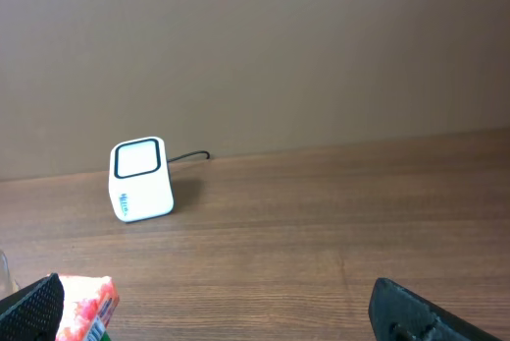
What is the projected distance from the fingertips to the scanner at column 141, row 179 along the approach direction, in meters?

0.347 meters.

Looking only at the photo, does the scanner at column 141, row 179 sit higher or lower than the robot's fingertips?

Higher.

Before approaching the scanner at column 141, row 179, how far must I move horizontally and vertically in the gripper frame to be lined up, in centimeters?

11.2 centimeters left / 12.6 centimeters down.

